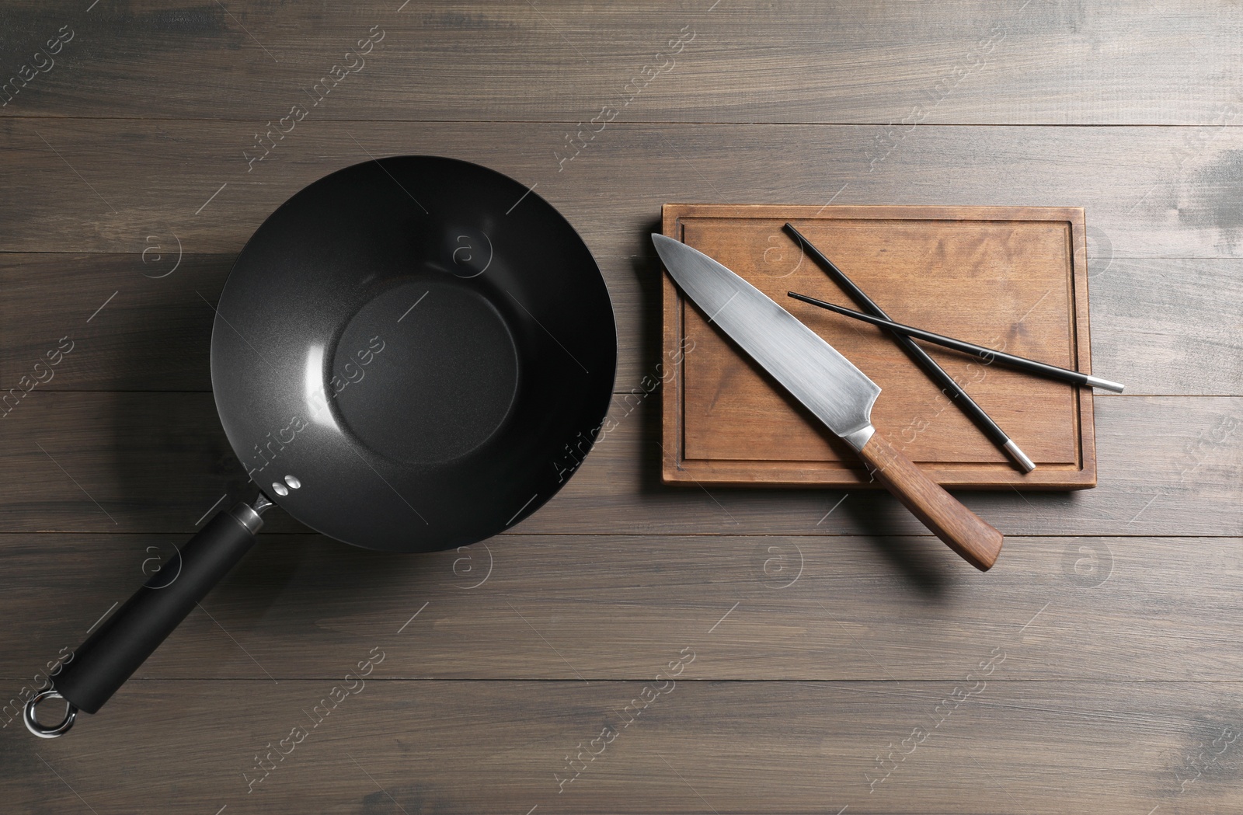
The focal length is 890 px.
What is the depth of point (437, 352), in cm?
64.8
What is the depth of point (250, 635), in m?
0.64
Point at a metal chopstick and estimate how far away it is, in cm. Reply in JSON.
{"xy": [971, 350], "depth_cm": 63.8}
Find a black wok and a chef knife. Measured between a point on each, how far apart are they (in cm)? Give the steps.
Black wok: pixel (388, 381), depth: about 64.3 cm
Chef knife: pixel (823, 391), depth: about 63.2 cm
Offset across the image: about 31.2 cm
Depth offset = 64.3 - 63.2 = 1.1 cm
Distance = sqrt(offset across the image^2 + depth offset^2) = sqrt(31.2^2 + 1.1^2) = 31.2 cm
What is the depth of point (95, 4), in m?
0.69
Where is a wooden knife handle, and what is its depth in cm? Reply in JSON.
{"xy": [932, 505], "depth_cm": 61.0}
